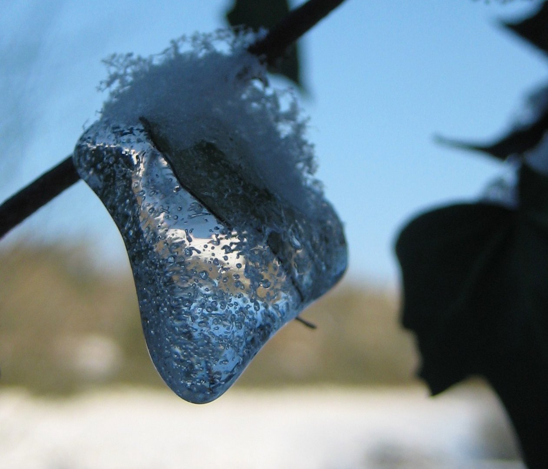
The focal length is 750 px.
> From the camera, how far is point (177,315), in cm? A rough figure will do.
Approximately 11 cm.
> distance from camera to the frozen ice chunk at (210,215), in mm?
Approximately 111 mm.
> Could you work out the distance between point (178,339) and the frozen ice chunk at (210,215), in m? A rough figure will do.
Approximately 0.02 m.
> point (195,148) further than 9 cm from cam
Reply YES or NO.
YES.
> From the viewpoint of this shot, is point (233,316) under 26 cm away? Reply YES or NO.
YES.
